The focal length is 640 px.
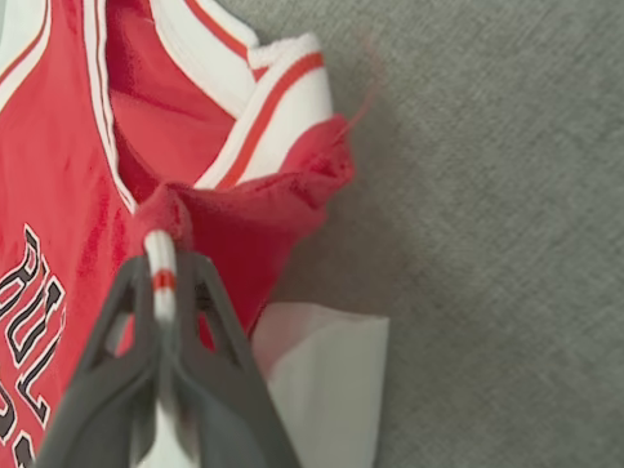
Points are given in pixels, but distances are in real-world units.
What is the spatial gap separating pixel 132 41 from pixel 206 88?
0.141 ft

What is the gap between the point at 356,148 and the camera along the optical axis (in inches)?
5.80

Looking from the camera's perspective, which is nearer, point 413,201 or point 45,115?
point 413,201

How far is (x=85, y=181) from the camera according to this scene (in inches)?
8.44

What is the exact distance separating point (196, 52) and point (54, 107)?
0.091 m

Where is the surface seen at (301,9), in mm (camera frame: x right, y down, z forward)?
(-3, -54, 157)

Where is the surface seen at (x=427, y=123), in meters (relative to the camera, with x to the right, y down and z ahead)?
(0.022, -0.022, 0.137)

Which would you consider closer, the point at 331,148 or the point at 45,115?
the point at 331,148

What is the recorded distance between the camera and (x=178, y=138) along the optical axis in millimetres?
178

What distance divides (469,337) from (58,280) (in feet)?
0.527

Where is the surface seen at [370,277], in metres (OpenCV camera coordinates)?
(0.012, 0.009, 0.146)

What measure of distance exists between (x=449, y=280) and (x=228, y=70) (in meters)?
0.080

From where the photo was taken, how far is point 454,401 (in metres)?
0.137

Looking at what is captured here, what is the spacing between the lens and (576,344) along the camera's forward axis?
124 millimetres

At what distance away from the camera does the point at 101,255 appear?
21.0 centimetres

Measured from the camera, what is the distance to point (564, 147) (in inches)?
4.83

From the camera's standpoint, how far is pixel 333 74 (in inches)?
5.91

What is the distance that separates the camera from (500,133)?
129 mm

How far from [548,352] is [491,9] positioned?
0.207 ft
